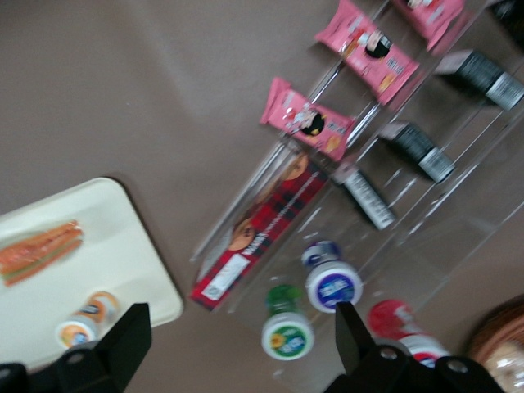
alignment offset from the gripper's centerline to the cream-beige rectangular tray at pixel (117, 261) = left: 23.6 cm and down: 9.9 cm
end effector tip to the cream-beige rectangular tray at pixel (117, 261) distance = 43.4 cm
